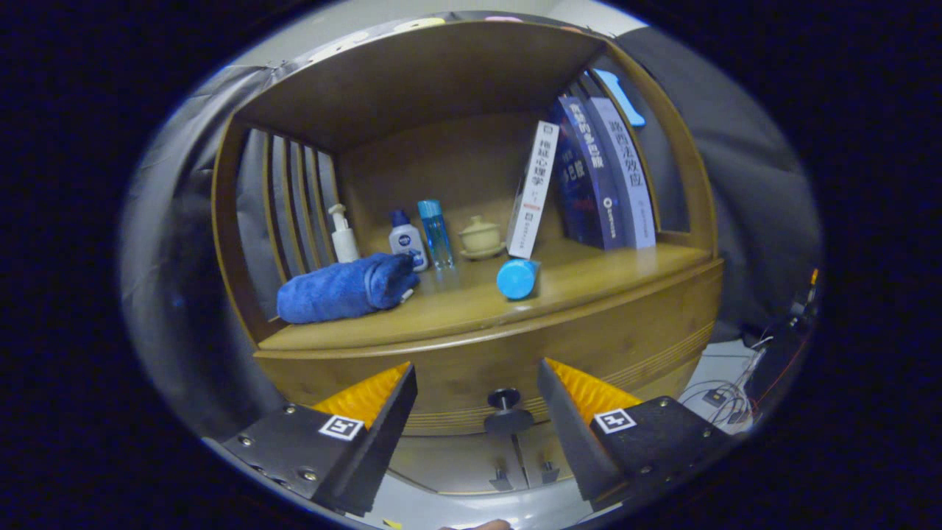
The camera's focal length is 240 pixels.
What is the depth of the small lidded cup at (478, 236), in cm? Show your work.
Real span ≈ 7.0 cm
Edges: (461, 242), (500, 231)
Apparent span = √((500 − 461)² + (242 − 231)²) = 41 px
Distance from the camera = focal length × real span ÷ apparent span = 240 × 7.0 ÷ 41 = 41.0 cm
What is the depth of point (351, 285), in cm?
22.3
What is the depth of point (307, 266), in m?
0.319
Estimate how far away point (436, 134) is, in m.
0.446
